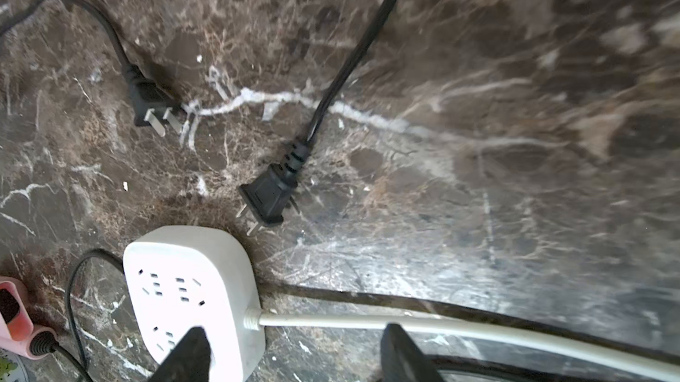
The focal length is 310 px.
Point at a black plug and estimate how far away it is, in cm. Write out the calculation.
Pixel: (153, 102)
Opposite edges: (132, 104), (171, 95)
Apparent size = √((171 - 132)² + (104 - 95)²) = 40 px
Physical size ≈ 2.3 cm
Distance from the camera = focal length × physical size / apparent size = 310 × 2.3 / 40 = 17.8 cm
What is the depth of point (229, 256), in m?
0.187
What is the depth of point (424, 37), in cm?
12.9
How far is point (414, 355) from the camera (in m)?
0.078
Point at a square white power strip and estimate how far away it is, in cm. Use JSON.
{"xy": [187, 266], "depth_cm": 18.7}
